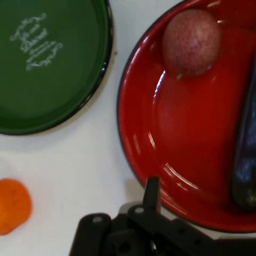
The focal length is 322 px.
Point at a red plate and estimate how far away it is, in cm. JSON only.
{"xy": [133, 133], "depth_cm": 35.1}
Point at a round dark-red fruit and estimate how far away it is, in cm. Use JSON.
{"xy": [192, 40], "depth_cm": 31.0}
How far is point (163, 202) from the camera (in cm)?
33.1
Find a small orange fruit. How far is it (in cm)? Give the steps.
Position in the image: (13, 205)
Endpoints: (15, 180), (15, 228)
Span in the image = 228 − 180 = 48 px
Physical span ≈ 5.6 cm
Distance = focal length × physical span ÷ span in the image = 322 × 5.6 ÷ 48 = 37.6 cm
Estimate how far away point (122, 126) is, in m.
0.342
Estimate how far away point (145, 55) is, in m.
0.349
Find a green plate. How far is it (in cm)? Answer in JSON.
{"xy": [48, 80], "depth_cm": 39.1}
